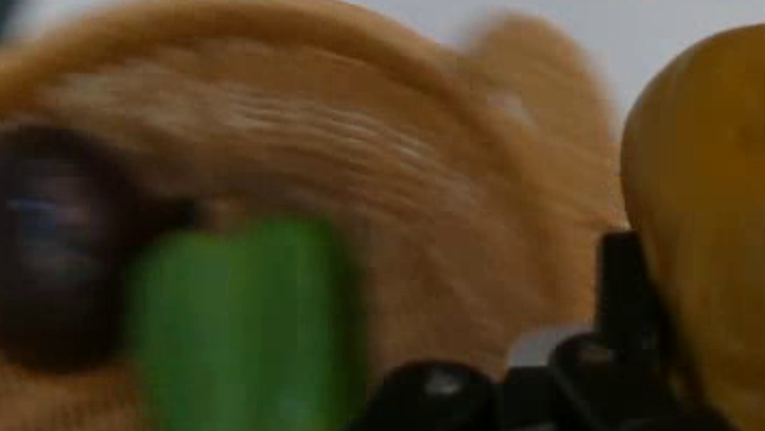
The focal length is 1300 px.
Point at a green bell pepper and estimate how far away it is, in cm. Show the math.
Position in the image: (246, 354)
Edges: (134, 375), (365, 346)
Span in the image = sqrt((365 - 134)^2 + (375 - 346)^2) = 233 px
Physical span: about 7.0 cm
Distance = focal length * physical span / span in the image = 1300 * 7.0 / 233 = 39.1 cm
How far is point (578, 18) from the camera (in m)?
0.507
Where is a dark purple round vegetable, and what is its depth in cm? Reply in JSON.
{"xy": [35, 242], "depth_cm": 40.5}
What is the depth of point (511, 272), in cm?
42.2
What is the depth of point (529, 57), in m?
0.351
